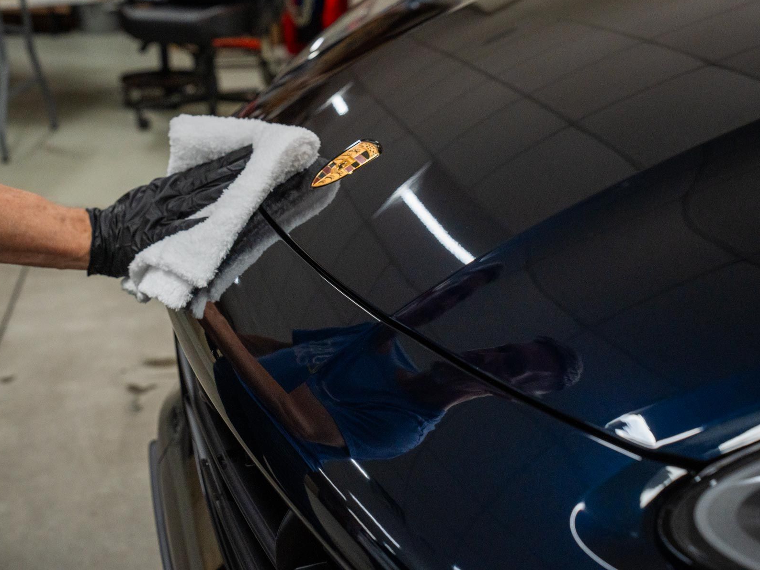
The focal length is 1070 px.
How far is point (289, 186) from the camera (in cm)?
131.0
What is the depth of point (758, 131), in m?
1.091
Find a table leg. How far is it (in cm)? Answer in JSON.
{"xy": [0, 73], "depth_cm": 370.0}
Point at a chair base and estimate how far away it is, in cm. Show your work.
Pixel: (176, 88)
Endpoints: (123, 92), (257, 90)
Span in the image = sqrt((257 - 123)**2 + (92 - 90)**2) = 134 px
True span ~ 53.7 cm
Depth = focal length * true span / span in the image = 1070 * 53.7 / 134 = 428.8 cm
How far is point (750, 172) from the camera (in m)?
1.064
